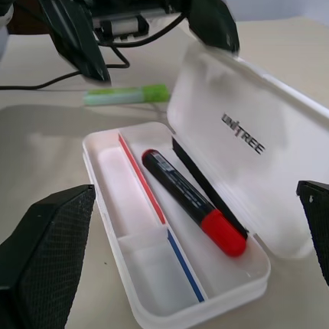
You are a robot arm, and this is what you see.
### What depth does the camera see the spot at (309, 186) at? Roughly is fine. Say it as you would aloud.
Ten centimetres.

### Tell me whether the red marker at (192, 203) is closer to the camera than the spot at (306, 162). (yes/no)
No.

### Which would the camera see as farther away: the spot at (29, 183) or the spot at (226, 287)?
The spot at (29, 183).

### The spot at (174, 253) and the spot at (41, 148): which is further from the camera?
The spot at (41, 148).

